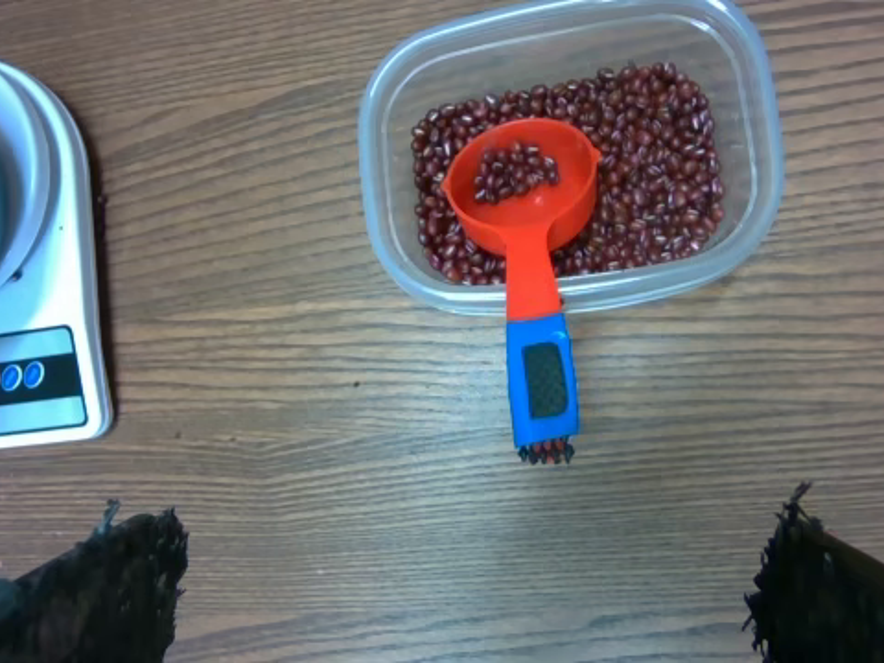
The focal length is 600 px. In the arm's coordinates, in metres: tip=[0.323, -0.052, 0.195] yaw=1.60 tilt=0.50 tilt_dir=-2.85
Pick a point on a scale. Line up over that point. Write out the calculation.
Scale: at (2, 376)
Where the gripper would land: (525, 450)
Error right in the image ≈ -0.294 m
Error up in the image ≈ 0.019 m
Image right, in the arm's axes = (cos(yaw), sin(yaw)) = (cos(1.60), sin(1.60)) = (-0.029, 1.000)
Image up, in the arm's axes = (-sin(yaw), cos(yaw)) = (-1.000, -0.029)
Move = error right * image right + error up * image up = -0.294 * (-0.029, 1.000) + 0.019 * (-1.000, -0.029) = (-0.010, -0.295) m
Goal = tip + move = (0.323, -0.052) + (-0.010, -0.295) = (0.313, -0.347) m
Length of the move = sqrt((-0.010)^2 + (-0.295)^2) = 0.295 m
Lined up before moving (within 0.02 m)? 0.295 >= 0.02, so no
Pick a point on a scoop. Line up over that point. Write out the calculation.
Scoop: at (547, 223)
Where the gripper would land: (525, 450)
Error right in the image ≈ 0.006 m
Error up in the image ≈ 0.083 m
Image right, in the arm's axes = (cos(yaw), sin(yaw)) = (cos(1.60), sin(1.60)) = (-0.029, 1.000)
Image up, in the arm's axes = (-sin(yaw), cos(yaw)) = (-1.000, -0.029)
Move = error right * image right + error up * image up = 0.006 * (-0.029, 1.000) + 0.083 * (-1.000, -0.029) = (-0.083, 0.004) m
Goal = tip + move = (0.323, -0.052) + (-0.083, 0.004) = (0.240, -0.048) m
Length of the move = sqrt((-0.083)^2 + 0.004^2) = 0.083 m
Lined up before moving (within 0.02 m)? 0.083 >= 0.02, so no
